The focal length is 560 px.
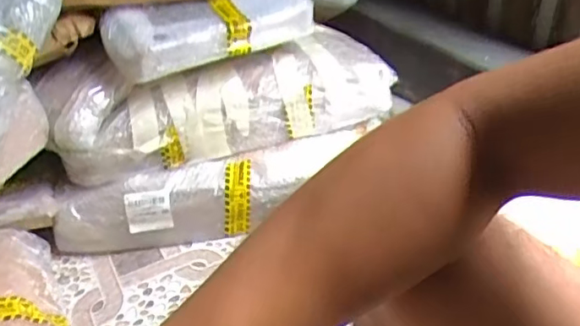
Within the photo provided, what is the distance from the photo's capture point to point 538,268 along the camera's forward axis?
1.054 ft

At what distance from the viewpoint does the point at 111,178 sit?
999 millimetres

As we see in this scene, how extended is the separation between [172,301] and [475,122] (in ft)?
2.535

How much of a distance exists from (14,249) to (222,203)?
1.164 feet

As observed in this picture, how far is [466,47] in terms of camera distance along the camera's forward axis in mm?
1249

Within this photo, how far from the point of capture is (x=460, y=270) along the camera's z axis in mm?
303

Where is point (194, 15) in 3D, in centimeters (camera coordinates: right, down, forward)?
(-17.3, -26.8, 102.6)

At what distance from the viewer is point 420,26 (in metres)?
1.274

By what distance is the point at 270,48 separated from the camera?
110.2 cm

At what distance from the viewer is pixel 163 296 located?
3.141ft

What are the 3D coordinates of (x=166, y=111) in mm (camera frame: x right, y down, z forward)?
(-223, -92, 1015)

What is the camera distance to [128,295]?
3.157 ft

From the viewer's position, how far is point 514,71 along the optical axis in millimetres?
293

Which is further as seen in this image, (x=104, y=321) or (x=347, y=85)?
(x=347, y=85)

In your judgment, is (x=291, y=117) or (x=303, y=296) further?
(x=291, y=117)

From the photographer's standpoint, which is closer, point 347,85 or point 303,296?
point 303,296

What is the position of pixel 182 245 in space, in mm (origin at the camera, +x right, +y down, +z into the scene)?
(-198, 151, 1037)

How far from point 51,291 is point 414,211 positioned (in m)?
0.821

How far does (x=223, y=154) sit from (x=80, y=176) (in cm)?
25.8

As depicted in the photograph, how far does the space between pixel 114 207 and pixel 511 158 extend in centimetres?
84.2

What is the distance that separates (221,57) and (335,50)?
277 mm

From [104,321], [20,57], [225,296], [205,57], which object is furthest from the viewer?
[205,57]

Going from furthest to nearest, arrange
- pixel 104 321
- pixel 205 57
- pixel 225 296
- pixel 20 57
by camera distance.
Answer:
pixel 205 57
pixel 104 321
pixel 20 57
pixel 225 296
